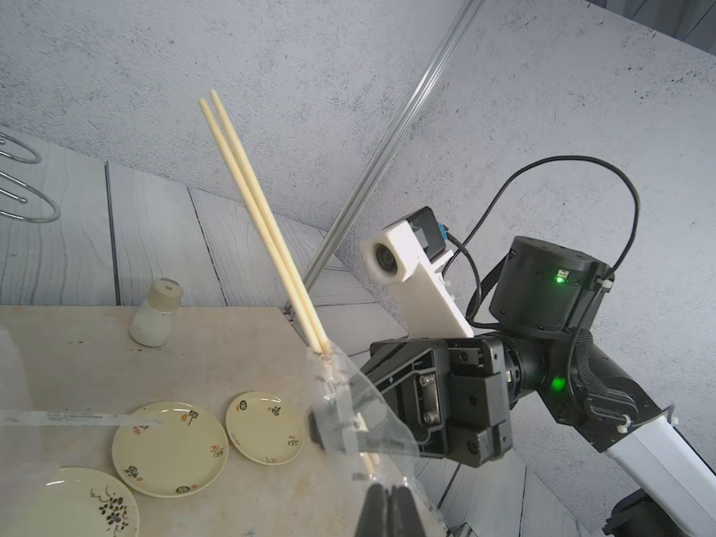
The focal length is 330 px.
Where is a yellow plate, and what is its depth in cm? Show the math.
Position in the image: (262, 421)
Opposite edges: (230, 404), (299, 452)
Size in the image = √((299 − 230)² + (452 − 404)²) = 84 px
Actual size ≈ 15.2 cm
Distance = focal length × actual size ÷ size in the image = 330 × 15.2 ÷ 84 = 59.7 cm
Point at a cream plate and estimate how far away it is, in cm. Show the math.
Position in the image: (170, 458)
Opposite edges: (170, 402), (170, 497)
Size in the image = 497 − 402 = 95 px
Actual size ≈ 13.8 cm
Distance = focal length × actual size ÷ size in the image = 330 × 13.8 ÷ 95 = 47.9 cm
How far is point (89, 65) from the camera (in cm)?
41.0
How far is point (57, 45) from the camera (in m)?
0.382
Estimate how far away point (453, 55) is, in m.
0.767
